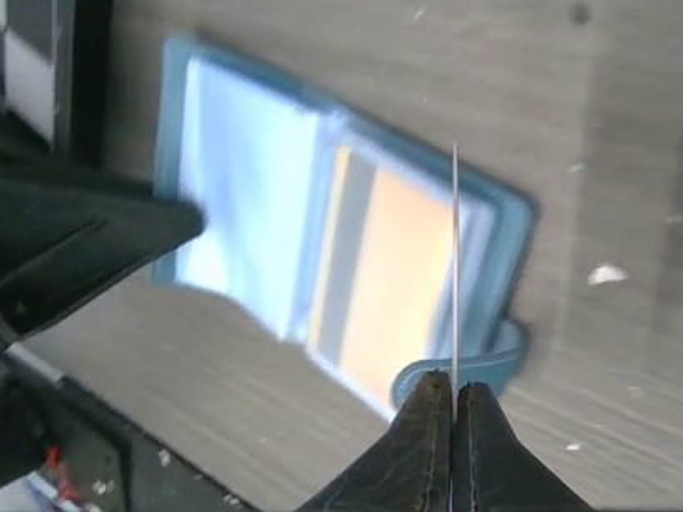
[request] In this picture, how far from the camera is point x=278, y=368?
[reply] I'd estimate 327 millimeters.
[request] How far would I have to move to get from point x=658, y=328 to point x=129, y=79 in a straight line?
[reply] Around 248 millimeters.
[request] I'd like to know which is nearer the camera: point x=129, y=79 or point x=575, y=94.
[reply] Point x=575, y=94 is in front.
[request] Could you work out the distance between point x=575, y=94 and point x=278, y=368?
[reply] Around 187 millimeters.
